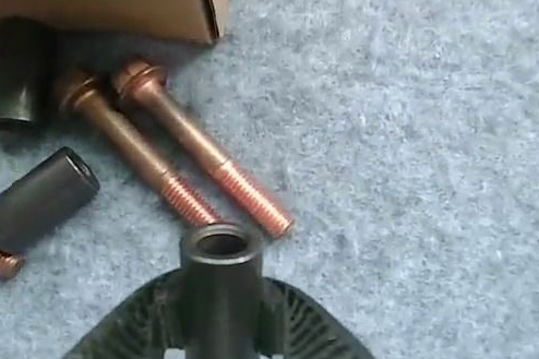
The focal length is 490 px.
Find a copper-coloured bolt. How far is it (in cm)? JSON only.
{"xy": [136, 82], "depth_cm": 15.7}
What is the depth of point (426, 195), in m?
0.162
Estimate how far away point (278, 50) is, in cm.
17.1
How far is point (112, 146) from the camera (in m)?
0.167
